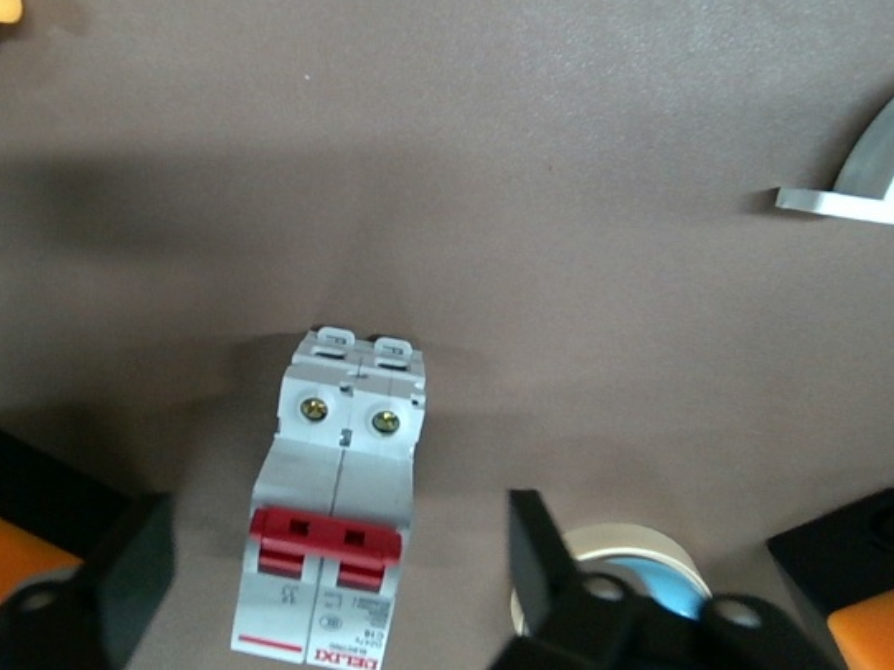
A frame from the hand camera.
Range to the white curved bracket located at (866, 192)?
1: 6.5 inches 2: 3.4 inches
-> 1: 6.5 inches
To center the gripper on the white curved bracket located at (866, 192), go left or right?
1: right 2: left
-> 1: right
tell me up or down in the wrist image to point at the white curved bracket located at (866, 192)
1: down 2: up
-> 2: up
